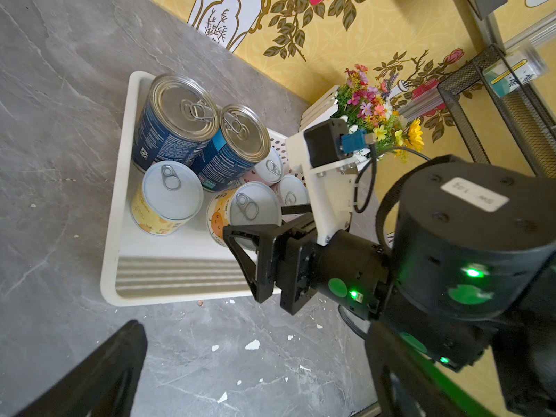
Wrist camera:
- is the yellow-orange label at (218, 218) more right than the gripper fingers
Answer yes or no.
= No
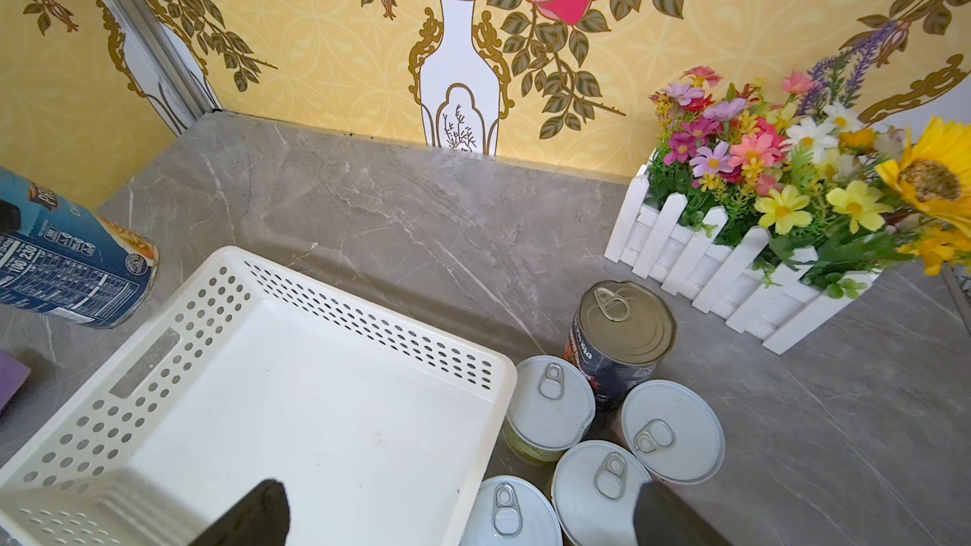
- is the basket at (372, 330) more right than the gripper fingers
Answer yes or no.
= No
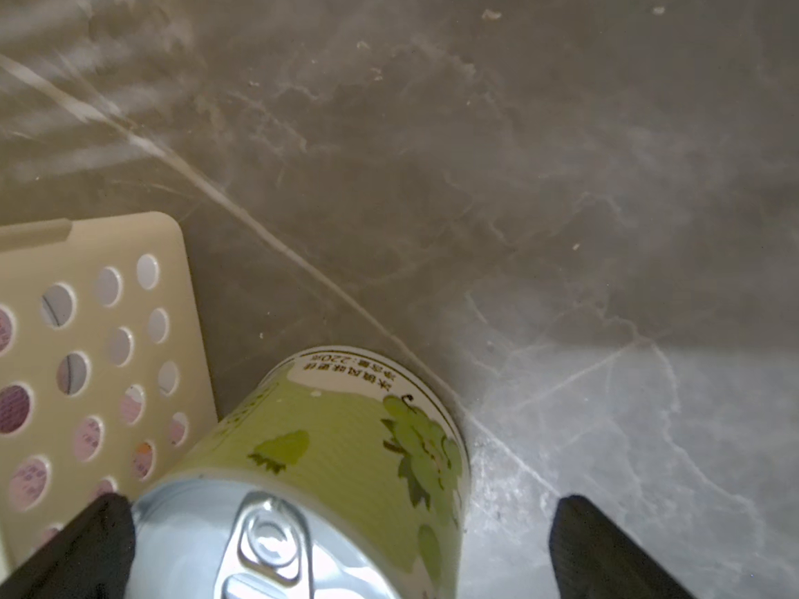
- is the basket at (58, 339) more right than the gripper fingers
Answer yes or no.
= No
